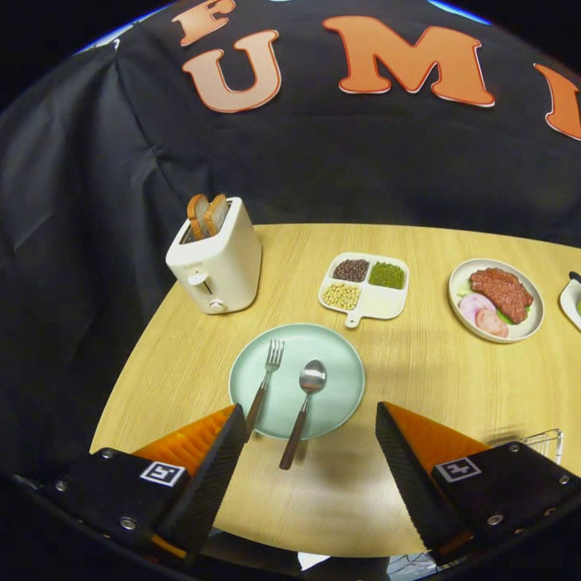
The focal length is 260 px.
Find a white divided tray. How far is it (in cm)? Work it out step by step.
Location: (380, 301)
Opposite edges: (321, 284), (405, 298)
Apparent size = √((405 − 321)² + (298 − 284)²) = 85 px
Actual size ≈ 16.3 cm
Distance = focal length × actual size ÷ apparent size = 260 × 16.3 ÷ 85 = 49.9 cm
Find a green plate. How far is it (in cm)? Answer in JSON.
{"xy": [315, 341], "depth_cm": 42.7}
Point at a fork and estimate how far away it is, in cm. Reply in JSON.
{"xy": [276, 345], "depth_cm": 42.9}
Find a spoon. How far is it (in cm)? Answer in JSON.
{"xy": [312, 376], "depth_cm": 38.6}
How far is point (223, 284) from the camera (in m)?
0.43
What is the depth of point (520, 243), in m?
0.53
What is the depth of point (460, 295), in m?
0.44
